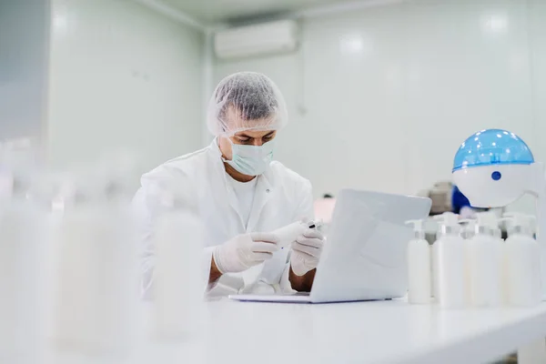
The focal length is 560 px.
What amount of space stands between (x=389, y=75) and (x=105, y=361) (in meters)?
3.47

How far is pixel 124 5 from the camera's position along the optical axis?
11.9 feet

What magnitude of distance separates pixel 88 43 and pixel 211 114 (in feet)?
5.68

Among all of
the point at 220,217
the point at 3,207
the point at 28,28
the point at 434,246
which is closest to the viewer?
the point at 3,207

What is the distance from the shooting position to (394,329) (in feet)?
2.40

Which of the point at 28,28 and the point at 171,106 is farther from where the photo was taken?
the point at 171,106

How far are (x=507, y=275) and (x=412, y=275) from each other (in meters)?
0.18

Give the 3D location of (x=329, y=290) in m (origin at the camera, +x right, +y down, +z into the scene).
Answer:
(0.12, 0.22, 1.14)

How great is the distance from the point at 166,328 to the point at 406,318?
16.6 inches

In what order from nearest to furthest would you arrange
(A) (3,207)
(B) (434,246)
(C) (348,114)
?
1. (A) (3,207)
2. (B) (434,246)
3. (C) (348,114)

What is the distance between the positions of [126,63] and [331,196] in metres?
1.57

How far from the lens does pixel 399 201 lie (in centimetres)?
121

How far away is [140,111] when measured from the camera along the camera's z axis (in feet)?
12.1

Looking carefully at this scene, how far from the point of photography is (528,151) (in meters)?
1.28

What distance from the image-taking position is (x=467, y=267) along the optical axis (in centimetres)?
108

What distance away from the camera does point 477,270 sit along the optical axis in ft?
3.48

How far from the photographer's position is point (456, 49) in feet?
11.6

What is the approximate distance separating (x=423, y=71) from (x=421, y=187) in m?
0.75

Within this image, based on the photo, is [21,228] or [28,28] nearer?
[21,228]

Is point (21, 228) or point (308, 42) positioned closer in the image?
point (21, 228)

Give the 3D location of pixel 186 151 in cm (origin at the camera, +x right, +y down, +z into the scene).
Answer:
(-63, -22, 411)

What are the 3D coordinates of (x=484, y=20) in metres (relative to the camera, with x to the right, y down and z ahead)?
(1.30, -0.99, 3.47)

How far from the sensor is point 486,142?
1276 mm
